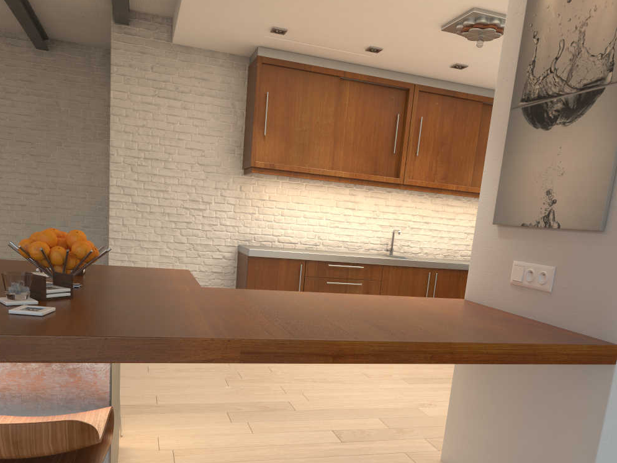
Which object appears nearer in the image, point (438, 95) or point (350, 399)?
point (350, 399)

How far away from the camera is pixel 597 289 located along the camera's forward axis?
2.03 m

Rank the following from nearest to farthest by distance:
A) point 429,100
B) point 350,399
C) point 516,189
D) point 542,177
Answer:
point 542,177, point 516,189, point 350,399, point 429,100

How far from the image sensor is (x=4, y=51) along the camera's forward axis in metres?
6.67

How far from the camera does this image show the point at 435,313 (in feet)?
7.46

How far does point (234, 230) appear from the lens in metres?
5.97

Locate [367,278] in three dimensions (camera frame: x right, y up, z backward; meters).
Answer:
(0.63, -0.51, -5.80)

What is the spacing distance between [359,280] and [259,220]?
1276 millimetres

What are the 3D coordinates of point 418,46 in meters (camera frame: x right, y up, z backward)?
(0.97, 1.59, -5.12)

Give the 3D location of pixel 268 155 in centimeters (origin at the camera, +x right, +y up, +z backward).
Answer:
(-40, 74, -561)

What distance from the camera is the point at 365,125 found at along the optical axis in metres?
5.94

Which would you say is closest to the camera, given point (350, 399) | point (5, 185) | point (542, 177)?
point (542, 177)

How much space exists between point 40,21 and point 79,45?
2.29ft

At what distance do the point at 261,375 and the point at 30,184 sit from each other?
14.1 feet

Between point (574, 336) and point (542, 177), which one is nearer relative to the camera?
point (574, 336)

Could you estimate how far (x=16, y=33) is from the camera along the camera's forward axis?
22.0 ft

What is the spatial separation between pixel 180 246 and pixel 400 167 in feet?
8.19

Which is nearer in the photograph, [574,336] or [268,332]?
[268,332]

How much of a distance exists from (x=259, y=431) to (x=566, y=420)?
1716 mm

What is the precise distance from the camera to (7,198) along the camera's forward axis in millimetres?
6708

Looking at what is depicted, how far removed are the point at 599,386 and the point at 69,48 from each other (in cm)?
682

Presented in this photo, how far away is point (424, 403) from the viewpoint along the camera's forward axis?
12.6ft

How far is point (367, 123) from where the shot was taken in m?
5.95
